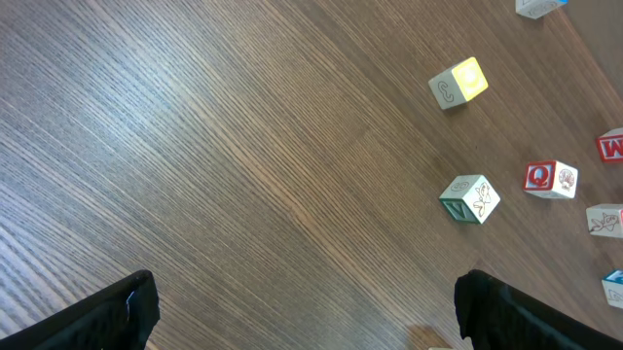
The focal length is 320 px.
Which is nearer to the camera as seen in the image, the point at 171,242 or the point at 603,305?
the point at 171,242

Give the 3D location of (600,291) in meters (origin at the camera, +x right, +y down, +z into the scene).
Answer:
(0.319, 0.127, 0.346)

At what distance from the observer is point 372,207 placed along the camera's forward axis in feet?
0.862

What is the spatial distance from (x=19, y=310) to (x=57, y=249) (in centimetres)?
3.9

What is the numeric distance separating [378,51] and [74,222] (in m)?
0.261

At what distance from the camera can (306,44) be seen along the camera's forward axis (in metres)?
0.253

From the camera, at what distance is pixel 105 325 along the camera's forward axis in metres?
0.073

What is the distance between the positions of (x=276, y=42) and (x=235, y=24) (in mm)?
33

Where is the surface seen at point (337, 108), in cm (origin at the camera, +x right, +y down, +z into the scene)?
(2.1, -5.5, 25.8)

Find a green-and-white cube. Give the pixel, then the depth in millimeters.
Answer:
[470,198], 258 millimeters

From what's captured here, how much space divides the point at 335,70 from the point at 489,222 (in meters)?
0.204

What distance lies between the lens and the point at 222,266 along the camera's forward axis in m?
0.222

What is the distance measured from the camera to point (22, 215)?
189mm

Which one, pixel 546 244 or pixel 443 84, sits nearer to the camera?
pixel 443 84

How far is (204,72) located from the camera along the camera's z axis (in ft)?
0.744

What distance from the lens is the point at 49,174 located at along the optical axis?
19.4cm

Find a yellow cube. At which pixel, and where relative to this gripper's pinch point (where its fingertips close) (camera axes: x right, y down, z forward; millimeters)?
[458,83], offset (123, -111, 166)

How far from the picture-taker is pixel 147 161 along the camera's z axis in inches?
8.32

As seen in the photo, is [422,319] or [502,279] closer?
[422,319]
